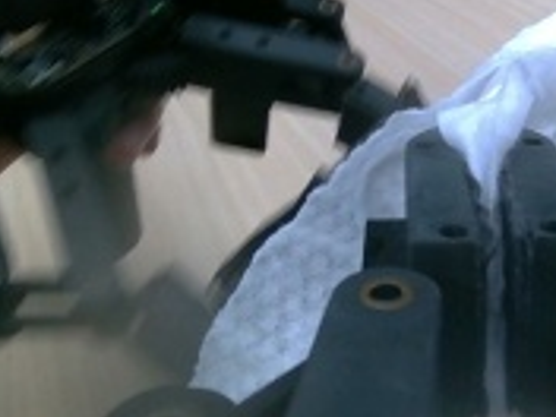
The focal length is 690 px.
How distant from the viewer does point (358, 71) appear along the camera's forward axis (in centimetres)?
18.6

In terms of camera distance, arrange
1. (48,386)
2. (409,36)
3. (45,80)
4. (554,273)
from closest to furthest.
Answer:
(554,273)
(45,80)
(48,386)
(409,36)

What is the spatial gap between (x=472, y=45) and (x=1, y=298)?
12.90 inches

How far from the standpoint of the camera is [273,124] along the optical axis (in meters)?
0.436

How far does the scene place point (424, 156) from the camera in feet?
0.314

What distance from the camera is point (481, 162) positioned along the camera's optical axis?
0.094 m

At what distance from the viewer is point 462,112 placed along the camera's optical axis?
0.353 feet

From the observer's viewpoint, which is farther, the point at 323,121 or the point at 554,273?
the point at 323,121

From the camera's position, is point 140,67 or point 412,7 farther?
point 412,7

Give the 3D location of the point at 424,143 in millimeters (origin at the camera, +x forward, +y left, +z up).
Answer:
(101, -22, 10)

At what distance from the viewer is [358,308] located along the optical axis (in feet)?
0.224

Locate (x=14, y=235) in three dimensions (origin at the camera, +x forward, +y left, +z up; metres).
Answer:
(0.475, 0.161, -0.015)

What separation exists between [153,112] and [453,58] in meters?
0.253

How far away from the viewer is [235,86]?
0.648 ft

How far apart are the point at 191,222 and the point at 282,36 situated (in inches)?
8.67

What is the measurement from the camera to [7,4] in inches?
6.44

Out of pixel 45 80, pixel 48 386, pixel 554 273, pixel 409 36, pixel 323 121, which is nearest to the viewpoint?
pixel 554 273

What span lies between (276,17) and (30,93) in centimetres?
6.9

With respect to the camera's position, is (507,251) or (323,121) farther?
(323,121)

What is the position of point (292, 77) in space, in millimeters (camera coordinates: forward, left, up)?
(190, -4, 36)

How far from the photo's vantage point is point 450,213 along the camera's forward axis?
8.0 centimetres

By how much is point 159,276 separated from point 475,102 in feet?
0.947
